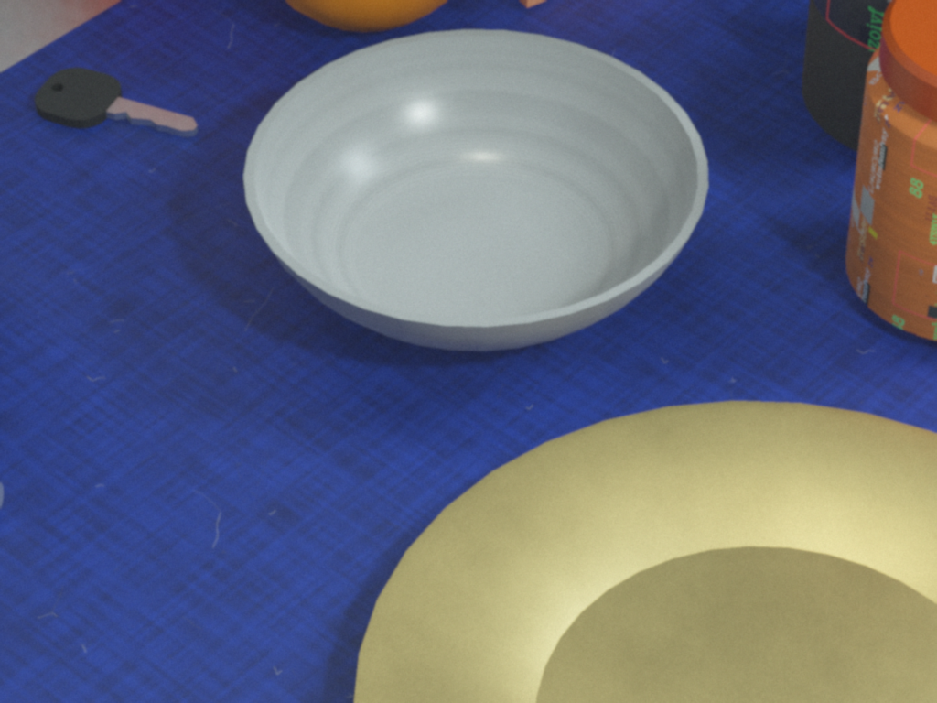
- Find the distance between the surface at (586, 146) and the camera. I need it in mm.
= 861
- More than 600 mm between the camera and the key at pixel (100, 102)? Yes or no?
= Yes.
- Estimate the camera's range to the surface at (80, 297). I need it in mm.
= 833
- Give me the range from the camera to the surface at (841, 102). I need it in mm.
= 874
